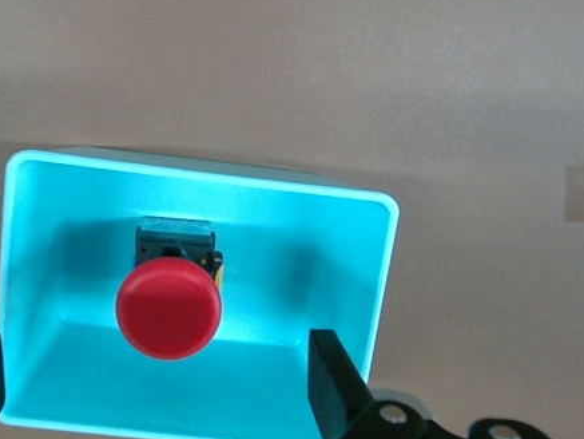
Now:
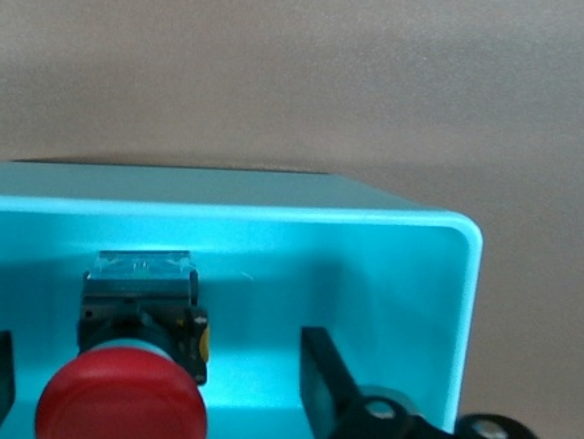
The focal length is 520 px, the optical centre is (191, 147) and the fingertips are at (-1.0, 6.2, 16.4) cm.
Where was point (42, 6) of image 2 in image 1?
[121, 40]
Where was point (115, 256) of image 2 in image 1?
[157, 219]
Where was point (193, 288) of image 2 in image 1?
[212, 240]
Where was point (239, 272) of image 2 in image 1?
[242, 240]
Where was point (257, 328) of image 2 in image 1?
[252, 284]
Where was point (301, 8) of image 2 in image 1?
[301, 56]
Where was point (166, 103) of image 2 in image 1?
[202, 114]
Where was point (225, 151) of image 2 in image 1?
[240, 152]
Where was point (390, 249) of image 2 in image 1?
[342, 221]
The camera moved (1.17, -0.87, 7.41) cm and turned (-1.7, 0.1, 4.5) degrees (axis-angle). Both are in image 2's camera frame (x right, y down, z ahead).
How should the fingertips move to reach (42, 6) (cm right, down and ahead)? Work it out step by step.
In image 1: (121, 40)
Lens distortion: small
Without the rotation = (121, 40) rotated by (1.7, -0.1, -4.5) degrees = (111, 30)
Disparity in x = 111 - 42 = 69 px
Pixels from centre = 111 - 191 = -80 px
Depth = (focal length * move right - pixels from centre * move ahead) / disparity = (520 * 1.17 - (-80) * 7.41) / 69 = (608.4 - (-592.8)) / 69 = 1201.2 / 69 = 17.4 cm
Right of the camera = (x - centre x) * depth / focal length = (42 - 191) * 17.4 / 520 = -5.0 cm
Down from the camera = (y - centre y) * depth / focal length = (6 - 147) * 17.4 / 520 = -4.7 cm
Offset = (right, down, depth) - fingertips = (-5.0, -4.7, 17.4) - (-1.0, 6.2, 16.4) = (-4.0, -10.9, 1.0) cm
Between the fingers? no
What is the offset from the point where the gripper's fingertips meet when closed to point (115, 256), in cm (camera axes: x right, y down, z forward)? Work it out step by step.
In image 1: (157, 219)
Lens distortion: small
Without the rotation = (157, 219) rotated by (1.7, -0.1, -4.5) degrees = (161, 206)
Disparity in y = 206 - 256 = -50 px
Pixels from centre = 206 - 147 = 59 px
Depth = (focal length * move down - pixels from centre * move ahead) / disparity = (520 * (-0.87) - 59 * 7.41) / (-50) = (-452.4 - 437.19) / (-50) = -889.59 / (-50) = 17.8 cm
Right of the camera = (x - centre x) * depth / focal length = (115 - 191) * 17.8 / 520 = -2.6 cm
Down from the camera = (y - centre y) * depth / focal length = (256 - 147) * 17.8 / 520 = 3.7 cm
Offset = (right, down, depth) - fingertips = (-2.6, 3.7, 17.8) - (-1.0, 6.2, 16.4) = (-1.6, -2.5, 1.4) cm
Between the fingers? no
